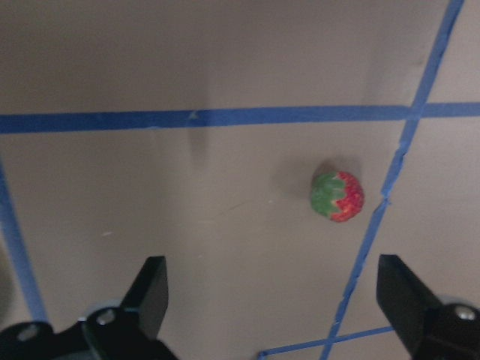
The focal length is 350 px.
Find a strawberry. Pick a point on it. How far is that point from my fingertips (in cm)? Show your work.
Where the fingertips would meet: pixel (270, 264), depth ≈ 15.9 cm
Strawberry: pixel (337, 198), depth ≈ 20.7 cm
Forward = object depth − fingertip depth = 20.7 − 15.9 = 4.8 cm
Right of the fingertips ≈ 4.3 cm
Down from the fingertips ≈ -2.7 cm
Distance = √(forward² + right² + down²) = √(4.8² + 4.3² + (-2.7)²) = 7.0 cm
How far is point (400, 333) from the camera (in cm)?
12.2
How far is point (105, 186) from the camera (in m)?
0.194
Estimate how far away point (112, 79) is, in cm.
16.5
